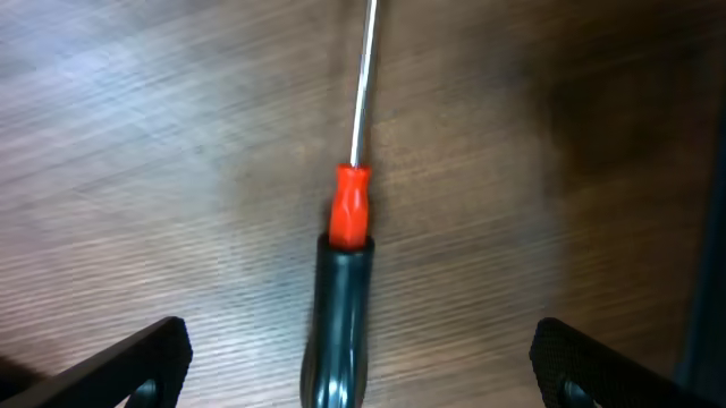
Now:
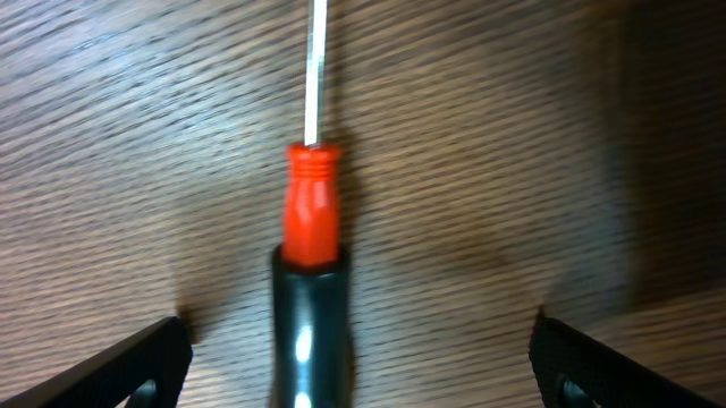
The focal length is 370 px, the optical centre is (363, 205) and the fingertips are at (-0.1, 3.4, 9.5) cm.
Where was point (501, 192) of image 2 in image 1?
[475, 199]
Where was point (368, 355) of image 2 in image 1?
[378, 321]
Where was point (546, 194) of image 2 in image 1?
[505, 201]
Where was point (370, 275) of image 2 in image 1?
[383, 259]
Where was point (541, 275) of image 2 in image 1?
[504, 259]
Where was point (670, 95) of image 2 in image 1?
[581, 138]
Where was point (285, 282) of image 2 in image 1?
[329, 259]
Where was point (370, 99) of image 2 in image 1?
[389, 135]
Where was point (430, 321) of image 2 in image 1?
[424, 293]
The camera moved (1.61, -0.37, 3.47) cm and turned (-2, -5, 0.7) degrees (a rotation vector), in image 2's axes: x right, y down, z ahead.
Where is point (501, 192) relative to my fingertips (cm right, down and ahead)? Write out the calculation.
Match in image 1: (475, 199)
Lens distortion: small
With the camera's turn undone = (475, 199) rotated by (2, 5, -0.7) degrees = (511, 184)
Parallax in x = 511 - 501 = 10 px
Pixels from centre = 511 - 363 = 148 px
Depth = (focal length * move right - pixels from centre * move ahead) / parallax = (370 * 1.61 - 148 * 3.47) / 10 = (595.7 - 513.56) / 10 = 82.14 / 10 = 8.2 cm
Right of the camera = (x - centre x) * depth / focal length = (501 - 363) * 8.2 / 370 = 3.1 cm
Down from the camera = (y - centre y) * depth / focal length = (192 - 205) * 8.2 / 370 = -0.3 cm
Offset = (right, down, depth) - fingertips = (3.1, -0.3, 8.2) - (-0.1, 3.4, 9.5) = (3.2, -3.7, -1.3) cm
Is that point where the fingertips would close? no
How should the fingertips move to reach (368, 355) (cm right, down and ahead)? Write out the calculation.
Match in image 1: (378, 321)
Lens distortion: small
With the camera's turn undone = (378, 321) rotated by (2, 5, -0.7) degrees = (412, 307)
Parallax in y = 307 - 355 = -48 px
Pixels from centre = 307 - 205 = 102 px
Depth = (focal length * move down - pixels from centre * move ahead) / parallax = (370 * (-0.37) - 102 * 3.47) / (-48) = (-136.9 - 353.94) / (-48) = -490.84 / (-48) = 10.2 cm
Right of the camera = (x - centre x) * depth / focal length = (368 - 363) * 10.2 / 370 = 0.1 cm
Down from the camera = (y - centre y) * depth / focal length = (355 - 205) * 10.2 / 370 = 4.1 cm
Offset = (right, down, depth) - fingertips = (0.1, 4.1, 10.2) - (-0.1, 3.4, 9.5) = (0.2, 0.7, 0.7) cm
Is that point where the fingertips would close? maybe
